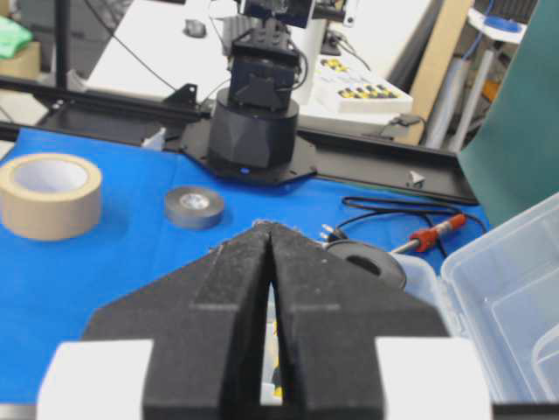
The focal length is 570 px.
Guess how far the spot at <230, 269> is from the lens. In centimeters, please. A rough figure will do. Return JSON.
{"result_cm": 11}
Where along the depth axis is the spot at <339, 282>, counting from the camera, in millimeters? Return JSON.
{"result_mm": 102}
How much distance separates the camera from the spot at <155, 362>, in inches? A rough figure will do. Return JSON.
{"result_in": 3}
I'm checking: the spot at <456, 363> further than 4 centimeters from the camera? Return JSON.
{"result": true}
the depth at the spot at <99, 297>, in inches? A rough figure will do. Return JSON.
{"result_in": 22}
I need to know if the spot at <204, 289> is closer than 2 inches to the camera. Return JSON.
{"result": false}
